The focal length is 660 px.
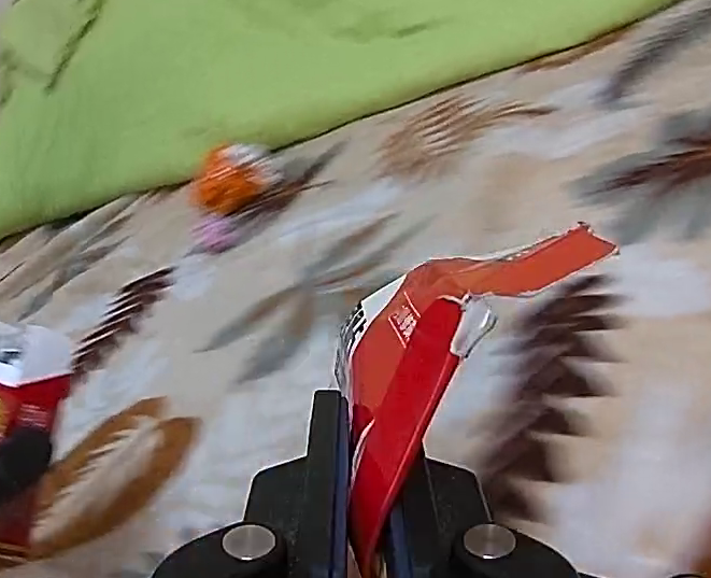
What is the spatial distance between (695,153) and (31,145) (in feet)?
2.513

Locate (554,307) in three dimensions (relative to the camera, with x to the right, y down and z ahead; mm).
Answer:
(101, 10, 325)

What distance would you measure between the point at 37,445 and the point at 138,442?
20.1 cm

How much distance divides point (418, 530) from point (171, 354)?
0.405 m

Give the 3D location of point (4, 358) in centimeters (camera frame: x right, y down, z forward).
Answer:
(-13.2, 2.8, 22.4)

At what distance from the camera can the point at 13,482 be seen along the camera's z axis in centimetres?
19.1

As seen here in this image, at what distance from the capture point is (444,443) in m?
0.292

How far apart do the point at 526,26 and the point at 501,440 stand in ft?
1.438

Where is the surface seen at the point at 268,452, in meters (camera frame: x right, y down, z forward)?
(-0.045, 0.086, 0.338)

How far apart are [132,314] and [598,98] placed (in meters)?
0.420

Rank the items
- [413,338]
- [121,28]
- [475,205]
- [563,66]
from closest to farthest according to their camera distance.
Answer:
[413,338] < [475,205] < [563,66] < [121,28]

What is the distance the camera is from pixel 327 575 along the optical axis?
82 mm

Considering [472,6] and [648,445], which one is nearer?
[648,445]

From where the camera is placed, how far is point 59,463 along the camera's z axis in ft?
1.352

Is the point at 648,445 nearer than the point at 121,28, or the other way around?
the point at 648,445

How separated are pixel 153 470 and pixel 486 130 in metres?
0.326

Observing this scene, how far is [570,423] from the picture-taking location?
26.6 centimetres

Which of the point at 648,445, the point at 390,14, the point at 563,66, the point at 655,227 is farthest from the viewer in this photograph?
the point at 390,14

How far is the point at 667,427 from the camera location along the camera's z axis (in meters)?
0.240

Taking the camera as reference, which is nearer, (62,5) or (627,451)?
(627,451)

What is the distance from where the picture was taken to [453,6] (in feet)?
2.056

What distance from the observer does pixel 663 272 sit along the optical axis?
1.008 ft

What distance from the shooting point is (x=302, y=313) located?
434mm
